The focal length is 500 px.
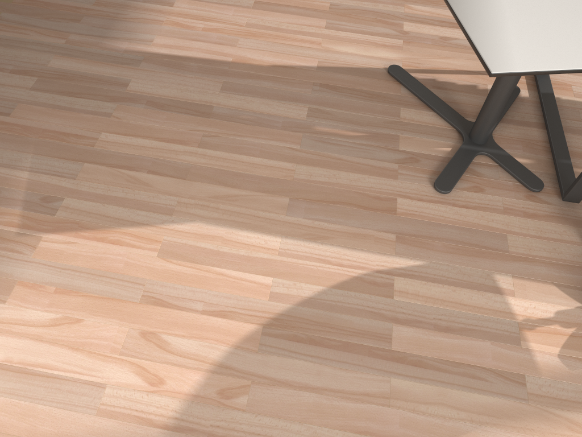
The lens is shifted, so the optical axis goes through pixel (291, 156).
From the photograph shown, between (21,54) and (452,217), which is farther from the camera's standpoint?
(21,54)

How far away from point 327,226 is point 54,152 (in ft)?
3.73

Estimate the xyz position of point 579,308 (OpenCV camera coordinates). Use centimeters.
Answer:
(98, 52, 171)

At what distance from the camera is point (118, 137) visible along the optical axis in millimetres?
2089

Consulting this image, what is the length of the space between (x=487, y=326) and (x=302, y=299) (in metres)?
0.62

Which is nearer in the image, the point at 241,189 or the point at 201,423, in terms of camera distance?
the point at 201,423

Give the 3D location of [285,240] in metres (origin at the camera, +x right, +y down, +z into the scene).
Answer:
(-0.02, 0.31, 1.82)

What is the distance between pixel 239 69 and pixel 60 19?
1.00 m

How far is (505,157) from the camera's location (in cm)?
210

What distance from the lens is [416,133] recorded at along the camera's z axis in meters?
2.20

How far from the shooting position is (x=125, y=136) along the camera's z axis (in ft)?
6.88

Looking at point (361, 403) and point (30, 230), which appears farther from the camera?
point (30, 230)

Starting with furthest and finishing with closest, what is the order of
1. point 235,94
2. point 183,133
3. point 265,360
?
point 235,94 → point 183,133 → point 265,360

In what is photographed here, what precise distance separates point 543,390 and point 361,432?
0.58m

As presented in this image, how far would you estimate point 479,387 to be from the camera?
1.52 meters

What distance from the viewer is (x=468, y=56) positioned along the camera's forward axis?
257 cm

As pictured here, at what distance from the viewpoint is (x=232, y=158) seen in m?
2.05

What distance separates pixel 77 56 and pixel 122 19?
1.12ft

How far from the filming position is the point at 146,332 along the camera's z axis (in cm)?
158

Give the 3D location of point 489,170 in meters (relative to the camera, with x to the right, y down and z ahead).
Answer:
(0.83, 0.06, 2.08)

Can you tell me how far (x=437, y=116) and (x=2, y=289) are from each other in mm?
1837

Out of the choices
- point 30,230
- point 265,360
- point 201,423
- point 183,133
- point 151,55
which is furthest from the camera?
point 151,55

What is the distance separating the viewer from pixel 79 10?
2.64 meters
